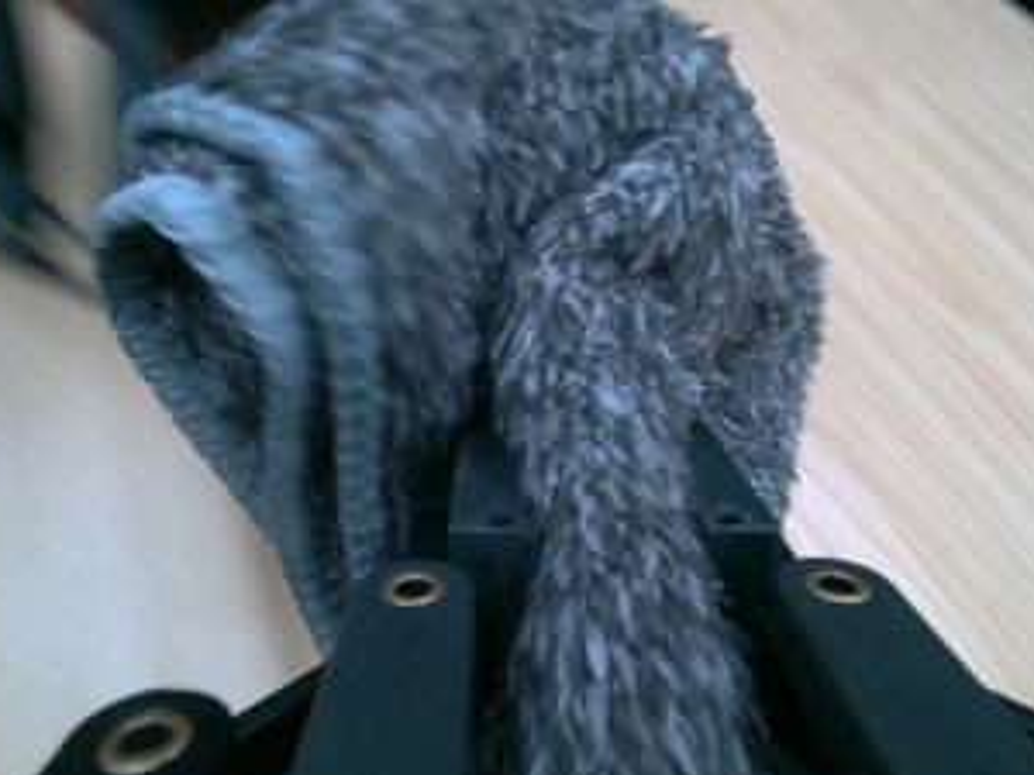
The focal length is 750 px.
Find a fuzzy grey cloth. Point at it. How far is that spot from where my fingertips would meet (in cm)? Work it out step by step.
Where the fingertips would meet: pixel (575, 456), depth ≈ 11.2 cm
Fuzzy grey cloth: pixel (453, 184), depth ≈ 8.6 cm
Ahead = object depth - fingertip depth = 8.6 - 11.2 = -2.6 cm
Right of the fingertips ≈ -1.6 cm
Down from the fingertips ≈ -3.3 cm
Straight-line distance = √(ahead² + right² + down²) = √((-2.6)² + (-1.6)² + (-3.3)²) = 4.5 cm
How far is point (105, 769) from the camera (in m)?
0.053
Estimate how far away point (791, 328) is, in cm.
11.4
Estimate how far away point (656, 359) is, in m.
0.086
